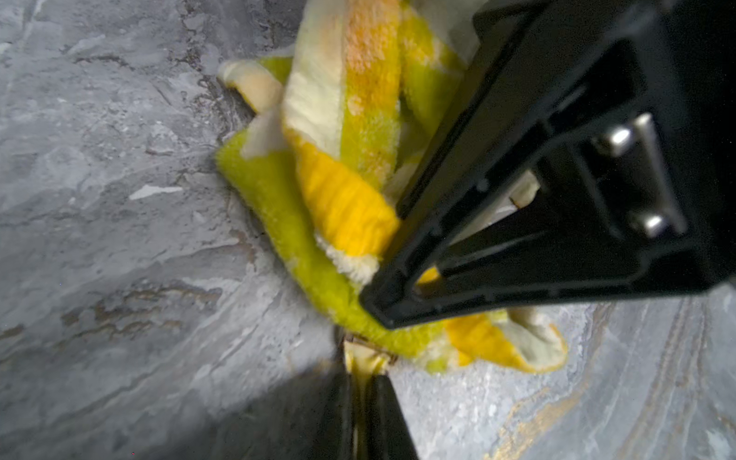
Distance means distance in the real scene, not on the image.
distance the point at (139,413) to the point at (182,236): 1.8 inches
deeper object, the point at (630,120) vs the point at (10,163): the point at (10,163)
the point at (86,403) depth value: 3.2 inches
nearer item, the point at (236,243) vs the point at (139,413): the point at (139,413)
the point at (182,236) distance from lens: 3.9 inches
the point at (134,196) distance from lens: 3.9 inches
